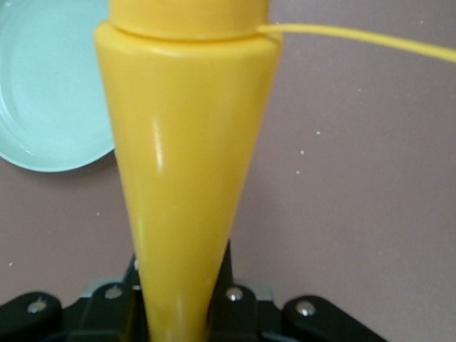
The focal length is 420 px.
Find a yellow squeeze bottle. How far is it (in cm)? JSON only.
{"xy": [186, 60], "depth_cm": 7.8}
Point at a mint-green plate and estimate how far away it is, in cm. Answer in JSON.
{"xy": [33, 96], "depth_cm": 39.4}
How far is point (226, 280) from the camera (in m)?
0.126
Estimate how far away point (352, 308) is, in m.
0.312
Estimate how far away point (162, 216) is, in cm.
9.4
